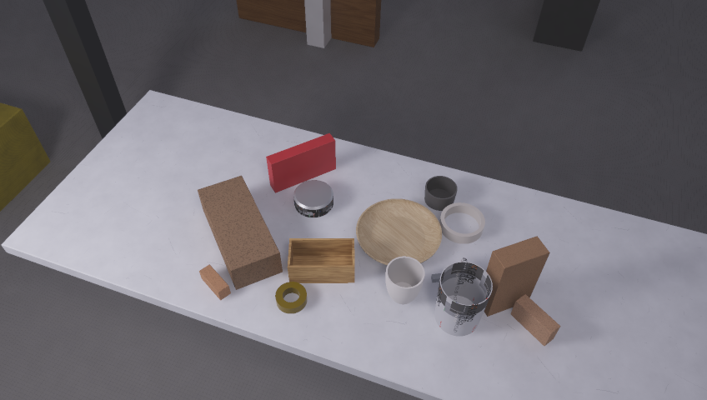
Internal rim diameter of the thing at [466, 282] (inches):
3
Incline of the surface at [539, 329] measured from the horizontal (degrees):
89
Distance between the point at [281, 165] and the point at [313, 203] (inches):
4
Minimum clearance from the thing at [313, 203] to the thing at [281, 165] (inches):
1
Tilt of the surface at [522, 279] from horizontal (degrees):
90
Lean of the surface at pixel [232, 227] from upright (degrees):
90
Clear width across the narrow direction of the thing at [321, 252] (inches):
2
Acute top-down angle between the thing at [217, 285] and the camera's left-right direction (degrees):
48
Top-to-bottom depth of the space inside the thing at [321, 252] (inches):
2
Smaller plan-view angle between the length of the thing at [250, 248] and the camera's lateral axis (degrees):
64
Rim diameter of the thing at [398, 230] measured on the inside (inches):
7
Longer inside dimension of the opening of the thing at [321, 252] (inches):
5
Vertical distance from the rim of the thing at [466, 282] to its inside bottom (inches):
4
